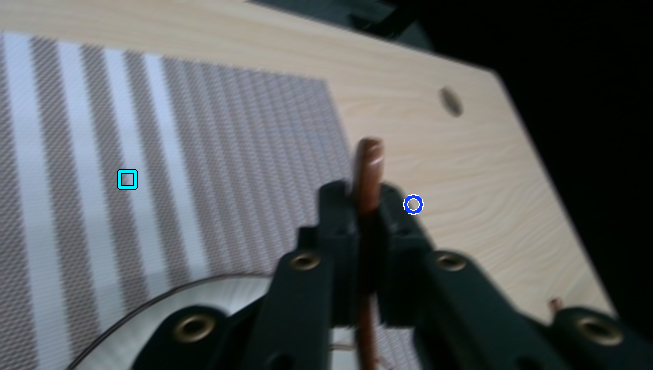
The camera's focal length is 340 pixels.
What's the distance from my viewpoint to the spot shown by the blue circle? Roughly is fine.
342 mm
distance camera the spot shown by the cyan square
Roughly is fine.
189 mm
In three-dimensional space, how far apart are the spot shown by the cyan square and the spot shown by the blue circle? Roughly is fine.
254 mm
